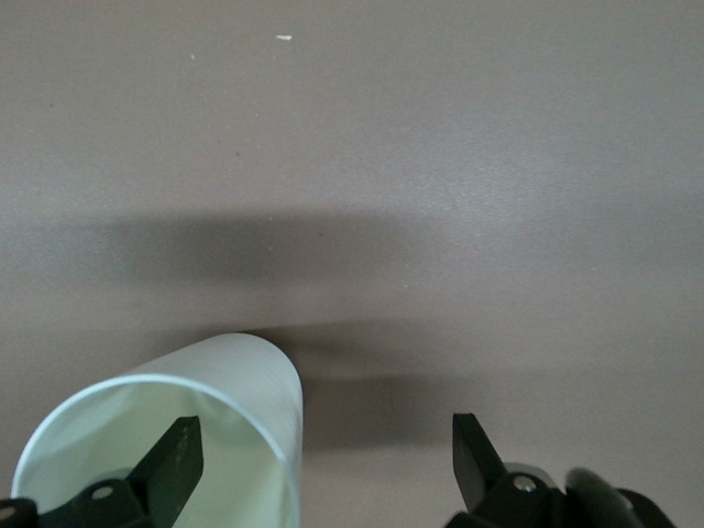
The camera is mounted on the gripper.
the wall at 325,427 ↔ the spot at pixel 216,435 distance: 5 centimetres
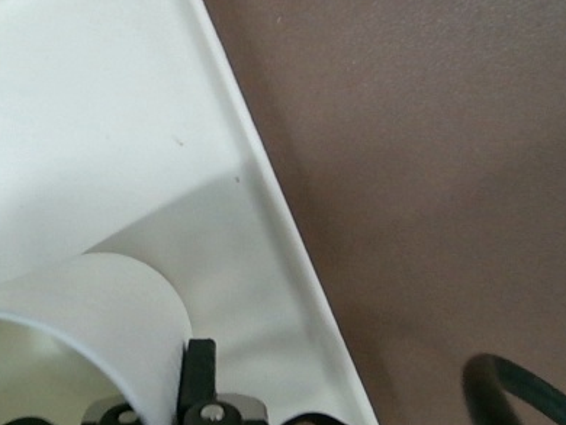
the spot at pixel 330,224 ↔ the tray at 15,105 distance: 11 centimetres
